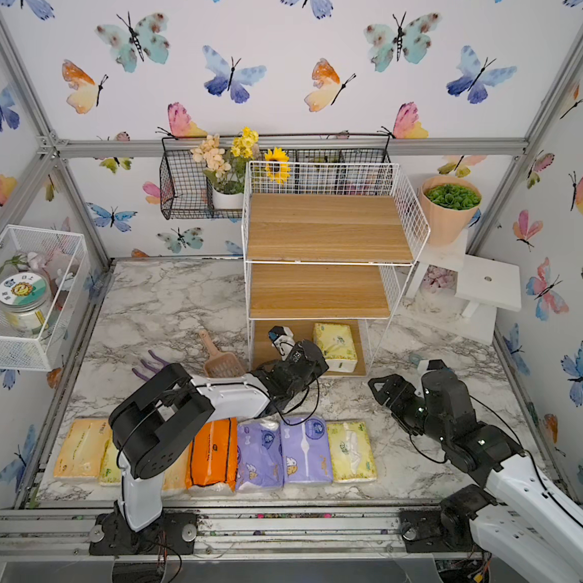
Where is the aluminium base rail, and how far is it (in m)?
(430, 534), 0.743 m
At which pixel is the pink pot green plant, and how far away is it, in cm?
(448, 206), 85.2 cm
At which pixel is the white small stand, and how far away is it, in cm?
(485, 286), 95.4 cm
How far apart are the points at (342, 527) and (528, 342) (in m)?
0.70
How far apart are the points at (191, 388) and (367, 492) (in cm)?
50.5
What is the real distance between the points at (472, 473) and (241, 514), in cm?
45.5
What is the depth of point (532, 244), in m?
0.97
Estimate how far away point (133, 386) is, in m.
0.96
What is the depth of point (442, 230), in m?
0.90
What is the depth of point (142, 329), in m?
1.07
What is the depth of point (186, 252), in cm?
125.7
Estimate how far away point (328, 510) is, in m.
0.79
